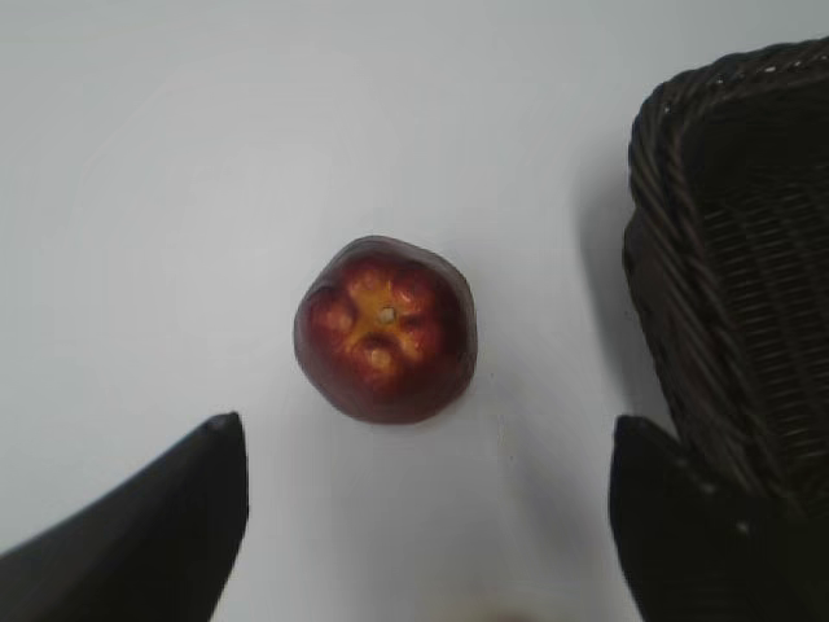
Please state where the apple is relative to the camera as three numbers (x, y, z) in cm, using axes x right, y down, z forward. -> (-1.0, 1.5, 22.6)
